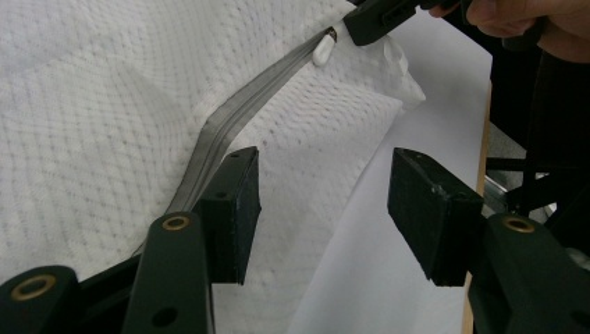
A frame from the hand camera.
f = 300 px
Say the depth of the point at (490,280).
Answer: Roughly 6.6 cm.
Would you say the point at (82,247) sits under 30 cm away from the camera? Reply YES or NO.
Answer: YES
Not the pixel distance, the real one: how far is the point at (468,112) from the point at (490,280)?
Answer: Straight line: 26.6 cm.
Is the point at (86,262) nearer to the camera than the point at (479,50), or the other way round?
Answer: The point at (86,262) is nearer the lens.
